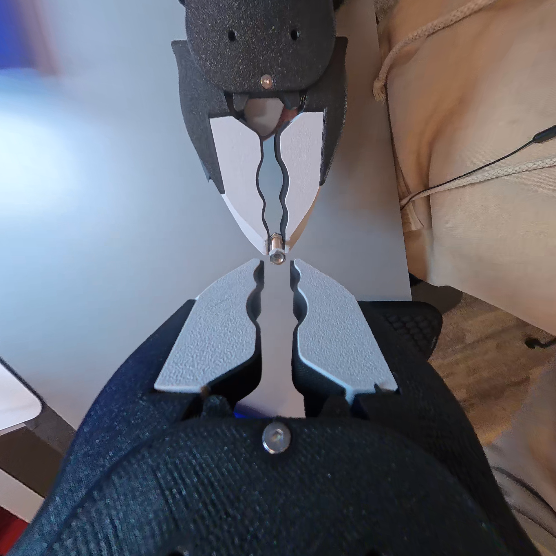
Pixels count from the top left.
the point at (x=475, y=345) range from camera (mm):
1487
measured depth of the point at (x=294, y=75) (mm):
121
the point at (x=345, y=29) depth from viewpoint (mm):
227
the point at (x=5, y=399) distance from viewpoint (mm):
316
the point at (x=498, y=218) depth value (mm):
203
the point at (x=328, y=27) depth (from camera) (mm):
114
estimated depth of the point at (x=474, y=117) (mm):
191
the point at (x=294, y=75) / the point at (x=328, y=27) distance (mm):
25
